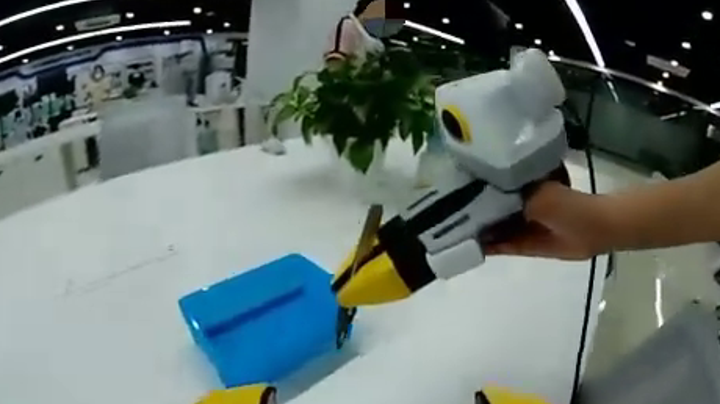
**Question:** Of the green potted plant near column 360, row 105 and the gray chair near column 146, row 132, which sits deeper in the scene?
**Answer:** The gray chair

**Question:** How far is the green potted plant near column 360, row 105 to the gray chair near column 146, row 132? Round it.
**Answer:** About 44 inches

